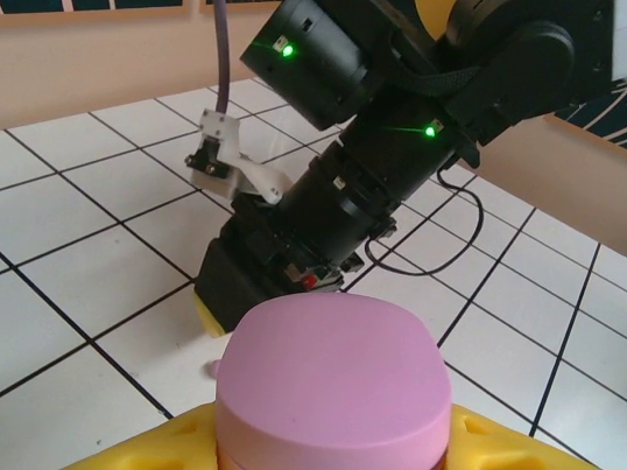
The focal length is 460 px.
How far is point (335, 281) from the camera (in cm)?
30.1
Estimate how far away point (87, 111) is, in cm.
58.5
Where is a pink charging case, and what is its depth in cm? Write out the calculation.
Position in the image: (332, 404)
Edges: (216, 418), (449, 418)
Size in pixels = 449 - 216 = 233 px
True size ≈ 3.5 cm
Distance from the camera = focal length × true size / size in pixels = 460 × 3.5 / 233 = 6.9 cm
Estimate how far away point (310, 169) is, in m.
0.27
